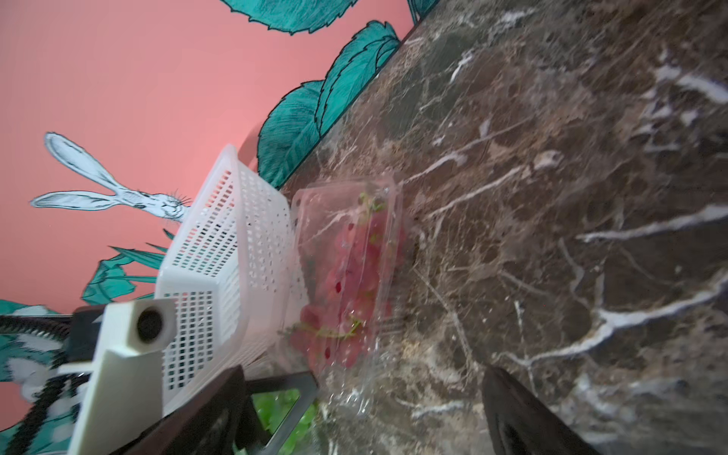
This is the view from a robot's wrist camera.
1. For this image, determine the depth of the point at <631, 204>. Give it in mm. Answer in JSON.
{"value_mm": 149}
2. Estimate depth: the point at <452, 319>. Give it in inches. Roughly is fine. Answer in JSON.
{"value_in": 8}
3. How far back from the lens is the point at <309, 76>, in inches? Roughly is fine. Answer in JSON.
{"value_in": 14}
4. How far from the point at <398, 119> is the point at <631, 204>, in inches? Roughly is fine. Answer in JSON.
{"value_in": 8}
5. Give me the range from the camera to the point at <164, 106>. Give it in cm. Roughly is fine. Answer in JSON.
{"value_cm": 34}
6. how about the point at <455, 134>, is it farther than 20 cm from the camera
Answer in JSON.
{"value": true}
